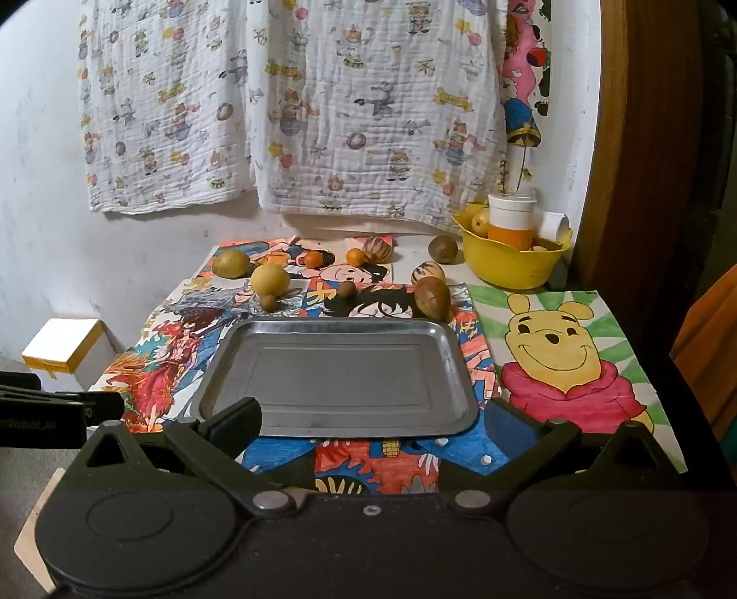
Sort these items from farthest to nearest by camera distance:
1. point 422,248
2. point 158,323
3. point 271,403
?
point 422,248, point 158,323, point 271,403

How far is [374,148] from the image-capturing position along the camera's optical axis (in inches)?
22.55

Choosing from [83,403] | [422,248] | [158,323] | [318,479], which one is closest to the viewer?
[83,403]

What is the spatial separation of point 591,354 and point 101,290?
124.6 centimetres

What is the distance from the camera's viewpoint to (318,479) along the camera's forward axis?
0.946 feet

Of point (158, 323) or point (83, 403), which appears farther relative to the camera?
point (158, 323)

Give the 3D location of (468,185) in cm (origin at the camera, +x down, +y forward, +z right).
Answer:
(-24.8, 59.9, 18.1)

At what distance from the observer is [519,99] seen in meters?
0.502

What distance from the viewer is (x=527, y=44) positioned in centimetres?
43.4

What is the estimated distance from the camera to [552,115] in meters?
0.511

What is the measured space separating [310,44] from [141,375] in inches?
23.77

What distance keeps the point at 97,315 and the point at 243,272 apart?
2.521ft

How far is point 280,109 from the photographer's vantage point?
1.673 ft

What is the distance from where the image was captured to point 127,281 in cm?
80.9

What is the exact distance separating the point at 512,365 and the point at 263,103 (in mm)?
572

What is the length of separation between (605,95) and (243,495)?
2.280 feet

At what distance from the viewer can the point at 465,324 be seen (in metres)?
0.473

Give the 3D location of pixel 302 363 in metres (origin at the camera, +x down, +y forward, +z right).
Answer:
(0.057, 0.421, -0.086)

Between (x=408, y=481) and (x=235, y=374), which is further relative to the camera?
(x=235, y=374)

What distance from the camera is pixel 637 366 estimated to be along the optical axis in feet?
1.253

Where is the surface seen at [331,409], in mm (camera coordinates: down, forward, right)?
(99, 361, -43)

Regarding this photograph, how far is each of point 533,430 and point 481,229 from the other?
1.830 ft

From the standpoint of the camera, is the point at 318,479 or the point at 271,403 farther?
the point at 271,403
